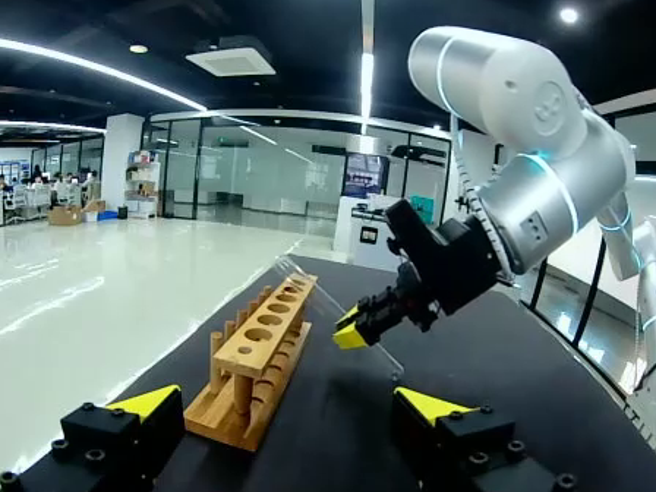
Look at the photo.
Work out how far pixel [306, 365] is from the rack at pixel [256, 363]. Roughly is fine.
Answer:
They're about 17 centimeters apart.
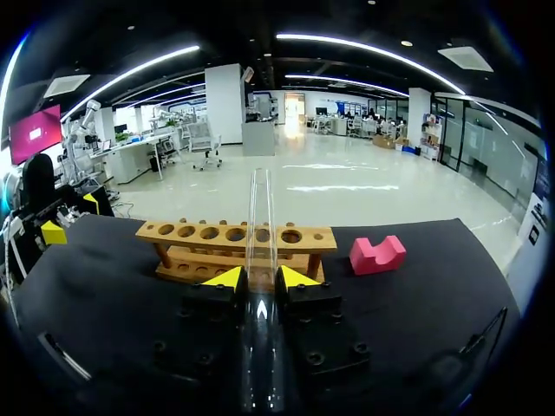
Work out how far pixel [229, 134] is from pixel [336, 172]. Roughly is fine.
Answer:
They're about 323 centimeters apart.
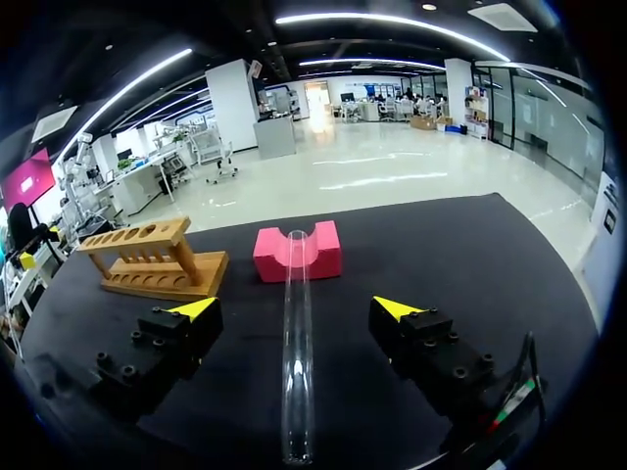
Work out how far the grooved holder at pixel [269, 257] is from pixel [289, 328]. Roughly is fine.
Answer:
They're about 7 centimeters apart.
